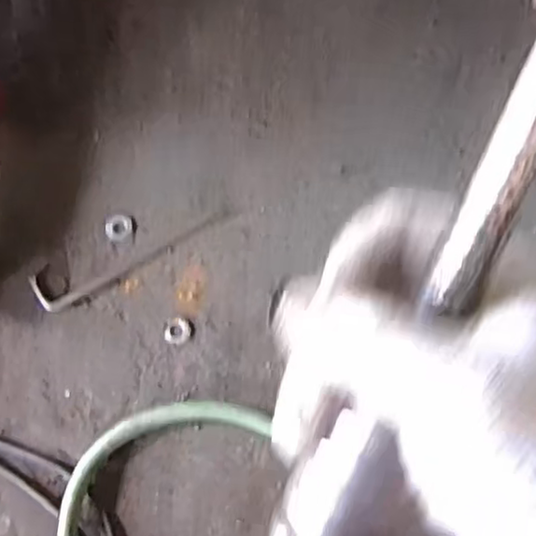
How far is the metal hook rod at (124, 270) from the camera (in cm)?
59.9
